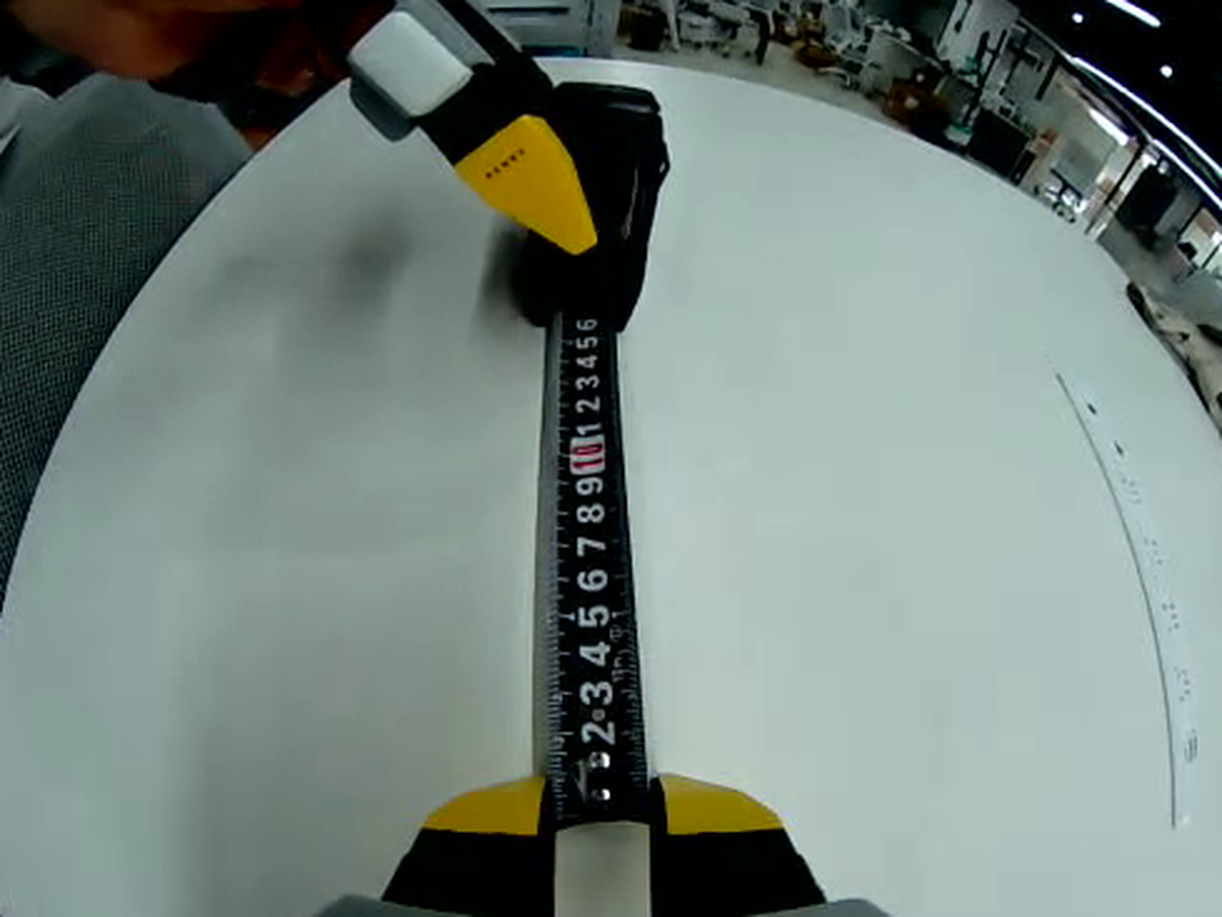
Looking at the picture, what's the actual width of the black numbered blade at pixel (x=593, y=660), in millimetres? I'd say 22 millimetres.
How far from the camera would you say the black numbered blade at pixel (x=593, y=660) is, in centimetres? Depth: 12.7 centimetres.
